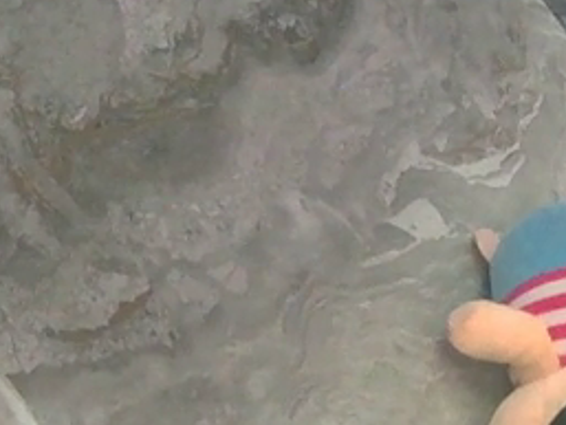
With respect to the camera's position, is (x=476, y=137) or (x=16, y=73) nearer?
(x=16, y=73)

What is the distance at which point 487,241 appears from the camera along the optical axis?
15.88 inches

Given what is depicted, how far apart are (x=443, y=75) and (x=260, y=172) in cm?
14.5

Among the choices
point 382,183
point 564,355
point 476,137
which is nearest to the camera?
point 564,355

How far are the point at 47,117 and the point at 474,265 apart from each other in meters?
0.204

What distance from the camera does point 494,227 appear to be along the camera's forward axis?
16.31 inches

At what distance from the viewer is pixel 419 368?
34.7 centimetres

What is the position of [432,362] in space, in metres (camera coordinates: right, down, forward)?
(0.062, 0.062, 0.353)

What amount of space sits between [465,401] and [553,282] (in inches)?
2.42

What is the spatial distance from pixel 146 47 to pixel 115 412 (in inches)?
5.38

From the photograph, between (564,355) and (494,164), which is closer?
(564,355)

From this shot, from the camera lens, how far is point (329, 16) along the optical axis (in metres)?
0.398

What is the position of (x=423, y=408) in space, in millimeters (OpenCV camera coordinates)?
(56, 78, 341)

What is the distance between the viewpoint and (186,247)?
0.302 metres

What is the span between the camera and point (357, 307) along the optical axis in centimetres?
34.0

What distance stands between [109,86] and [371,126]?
127 mm

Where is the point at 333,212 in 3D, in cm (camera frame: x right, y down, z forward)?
(2.1, 0.0, 35.2)

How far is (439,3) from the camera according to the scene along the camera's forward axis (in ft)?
1.506

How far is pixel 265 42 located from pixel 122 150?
95 mm

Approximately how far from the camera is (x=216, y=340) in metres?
0.295

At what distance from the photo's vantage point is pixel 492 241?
0.405m

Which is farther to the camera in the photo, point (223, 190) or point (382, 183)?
point (382, 183)

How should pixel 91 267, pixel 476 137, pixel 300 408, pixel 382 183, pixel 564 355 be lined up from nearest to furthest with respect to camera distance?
pixel 91 267 < pixel 300 408 < pixel 564 355 < pixel 382 183 < pixel 476 137
